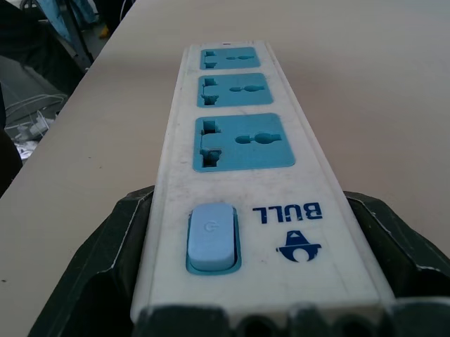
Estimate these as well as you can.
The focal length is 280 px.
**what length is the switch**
Approx. 0.7 inches

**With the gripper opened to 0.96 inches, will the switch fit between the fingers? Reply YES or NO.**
YES

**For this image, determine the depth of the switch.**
Approx. 2.6 inches

